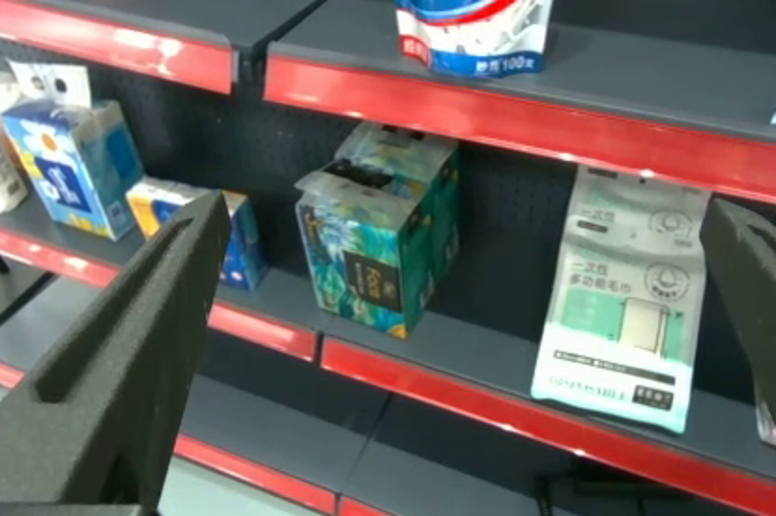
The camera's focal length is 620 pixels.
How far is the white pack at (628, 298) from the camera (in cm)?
69.6
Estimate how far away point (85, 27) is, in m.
0.556
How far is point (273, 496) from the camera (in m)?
1.031
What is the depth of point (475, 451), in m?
1.016
